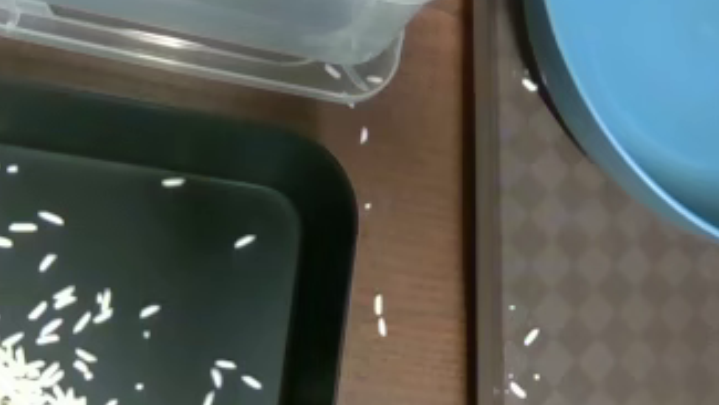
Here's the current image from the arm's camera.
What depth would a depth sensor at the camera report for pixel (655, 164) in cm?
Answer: around 27.1 centimeters
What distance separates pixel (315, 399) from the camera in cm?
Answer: around 22.0 centimeters
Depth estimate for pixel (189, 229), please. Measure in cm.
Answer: around 23.3 centimeters
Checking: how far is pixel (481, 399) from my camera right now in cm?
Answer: around 24.6 centimeters
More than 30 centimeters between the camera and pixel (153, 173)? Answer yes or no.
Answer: no
